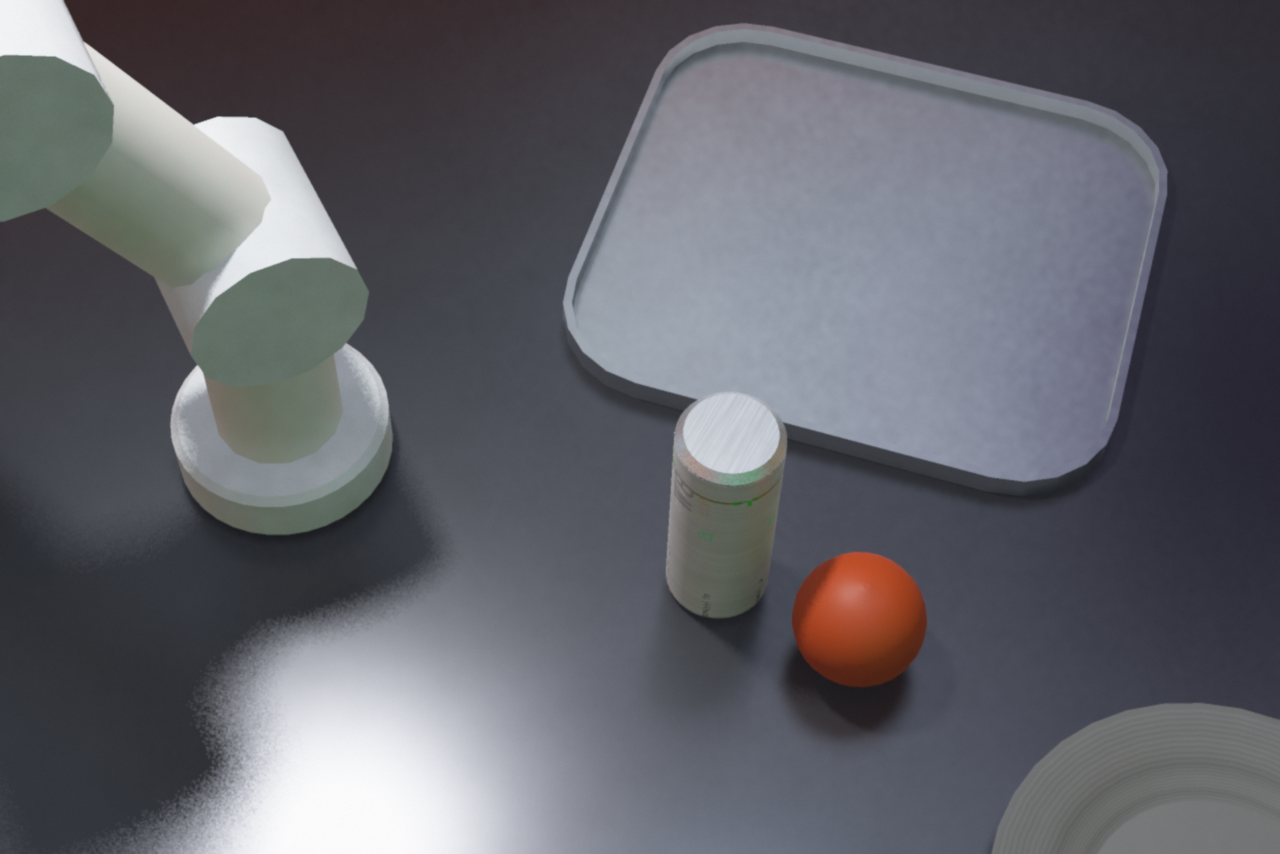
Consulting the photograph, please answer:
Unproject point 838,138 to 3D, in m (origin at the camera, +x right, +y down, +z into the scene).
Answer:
(0.120, -0.174, 1.258)

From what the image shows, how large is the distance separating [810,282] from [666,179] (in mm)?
112

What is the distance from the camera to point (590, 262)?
1200 mm

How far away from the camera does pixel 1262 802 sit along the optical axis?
1.016 meters

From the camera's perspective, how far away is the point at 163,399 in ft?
3.752

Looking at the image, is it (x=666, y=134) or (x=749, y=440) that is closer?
(x=749, y=440)

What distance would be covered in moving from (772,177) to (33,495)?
0.460 m

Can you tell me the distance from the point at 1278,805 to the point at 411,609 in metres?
0.441

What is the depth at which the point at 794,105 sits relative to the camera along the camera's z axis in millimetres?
1272

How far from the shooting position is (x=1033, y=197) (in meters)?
1.235

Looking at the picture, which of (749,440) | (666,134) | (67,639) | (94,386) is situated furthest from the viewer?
(666,134)

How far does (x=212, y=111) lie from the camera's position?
49.75 inches

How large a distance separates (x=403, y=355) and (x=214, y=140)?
224 mm

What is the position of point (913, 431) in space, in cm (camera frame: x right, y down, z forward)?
(14.9, 0.2, 113.8)

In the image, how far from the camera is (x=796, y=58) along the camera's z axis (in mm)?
1295

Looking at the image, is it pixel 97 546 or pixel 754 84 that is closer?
pixel 97 546

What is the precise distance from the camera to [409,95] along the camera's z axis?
127.4 cm

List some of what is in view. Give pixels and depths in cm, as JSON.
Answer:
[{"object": "ball", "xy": [859, 619], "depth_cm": 100.4}, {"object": "tray", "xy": [874, 256], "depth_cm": 120.7}]
